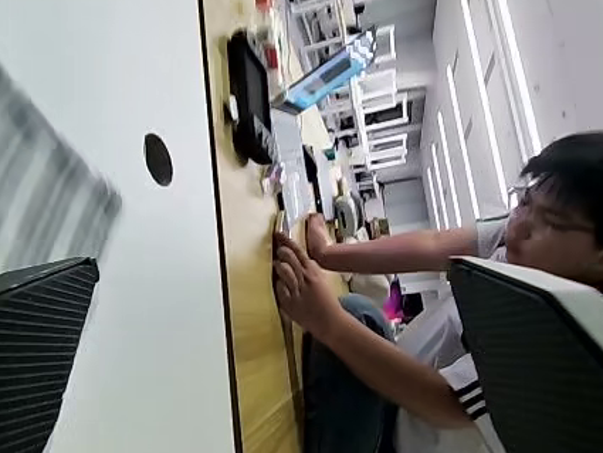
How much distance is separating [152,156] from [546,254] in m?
0.614

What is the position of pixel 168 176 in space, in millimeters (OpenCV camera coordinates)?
(-119, -44, 381)

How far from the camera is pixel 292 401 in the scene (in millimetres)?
602

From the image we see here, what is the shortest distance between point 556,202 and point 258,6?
0.606 metres

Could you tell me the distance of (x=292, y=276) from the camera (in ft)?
2.072

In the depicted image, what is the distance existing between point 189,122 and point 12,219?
0.839 ft

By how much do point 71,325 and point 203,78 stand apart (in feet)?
1.528

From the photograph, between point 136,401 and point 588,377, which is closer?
point 588,377

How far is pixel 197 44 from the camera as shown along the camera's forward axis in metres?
0.504

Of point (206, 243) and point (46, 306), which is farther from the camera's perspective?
point (206, 243)

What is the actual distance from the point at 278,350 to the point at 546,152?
524 mm

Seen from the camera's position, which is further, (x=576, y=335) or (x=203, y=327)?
(x=203, y=327)

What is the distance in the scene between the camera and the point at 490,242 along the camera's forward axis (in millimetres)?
838

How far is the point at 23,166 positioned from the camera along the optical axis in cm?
22.6

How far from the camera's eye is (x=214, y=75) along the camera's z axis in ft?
1.763

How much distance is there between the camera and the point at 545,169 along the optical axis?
0.695 meters

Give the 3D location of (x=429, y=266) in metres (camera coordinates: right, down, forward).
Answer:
(0.255, 0.081, 0.876)

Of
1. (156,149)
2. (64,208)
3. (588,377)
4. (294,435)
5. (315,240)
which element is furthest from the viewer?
(315,240)

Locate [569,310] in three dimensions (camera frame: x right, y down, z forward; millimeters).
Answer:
(39, 12, 65)

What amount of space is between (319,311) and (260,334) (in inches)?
5.16

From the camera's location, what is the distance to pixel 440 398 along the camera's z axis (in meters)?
0.666

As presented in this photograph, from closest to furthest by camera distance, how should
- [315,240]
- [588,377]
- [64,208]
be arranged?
[588,377] → [64,208] → [315,240]

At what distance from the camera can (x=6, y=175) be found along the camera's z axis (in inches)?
8.46
